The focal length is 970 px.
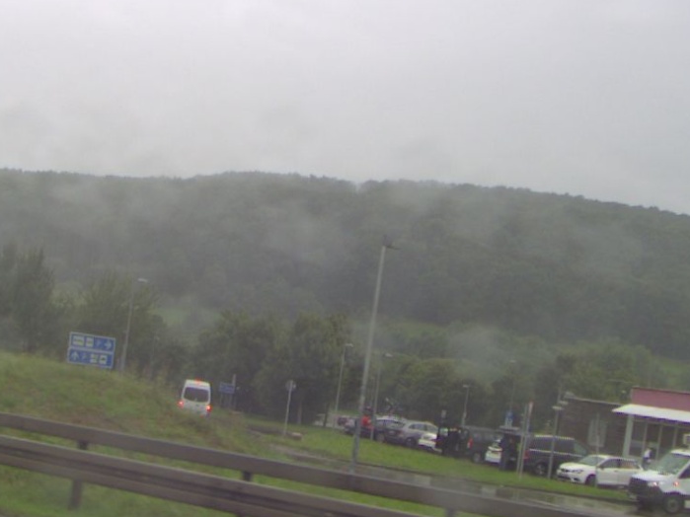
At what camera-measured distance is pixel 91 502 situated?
987 centimetres

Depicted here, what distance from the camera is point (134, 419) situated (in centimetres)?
1445

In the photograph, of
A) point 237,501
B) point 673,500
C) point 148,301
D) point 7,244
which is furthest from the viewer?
point 148,301

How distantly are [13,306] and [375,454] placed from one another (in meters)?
25.3

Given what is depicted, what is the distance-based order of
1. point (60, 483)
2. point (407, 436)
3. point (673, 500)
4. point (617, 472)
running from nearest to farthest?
point (60, 483) < point (673, 500) < point (617, 472) < point (407, 436)

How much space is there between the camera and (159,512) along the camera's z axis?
37.4ft

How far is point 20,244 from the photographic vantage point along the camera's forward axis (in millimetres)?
60872

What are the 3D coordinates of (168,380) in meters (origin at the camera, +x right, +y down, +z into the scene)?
(-2.90, 1.91, 15.69)

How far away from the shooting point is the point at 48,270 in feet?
195

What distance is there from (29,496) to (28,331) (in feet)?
164

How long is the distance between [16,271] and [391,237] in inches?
1582

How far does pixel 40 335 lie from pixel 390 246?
40503 mm

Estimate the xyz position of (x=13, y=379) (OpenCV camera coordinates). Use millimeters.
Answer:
(-5291, 1811, 14947)

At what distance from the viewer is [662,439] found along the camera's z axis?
56203 millimetres

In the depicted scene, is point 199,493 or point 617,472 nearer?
point 199,493

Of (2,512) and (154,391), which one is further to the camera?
(154,391)

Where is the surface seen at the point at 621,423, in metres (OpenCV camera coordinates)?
(15.97, 9.42, 59.26)

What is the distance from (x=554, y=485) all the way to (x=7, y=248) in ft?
123

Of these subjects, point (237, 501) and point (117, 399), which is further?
point (117, 399)

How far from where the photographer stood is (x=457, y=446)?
50.3 meters

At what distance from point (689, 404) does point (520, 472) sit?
14.8 meters

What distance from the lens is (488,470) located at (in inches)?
1753

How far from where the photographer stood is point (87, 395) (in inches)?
584
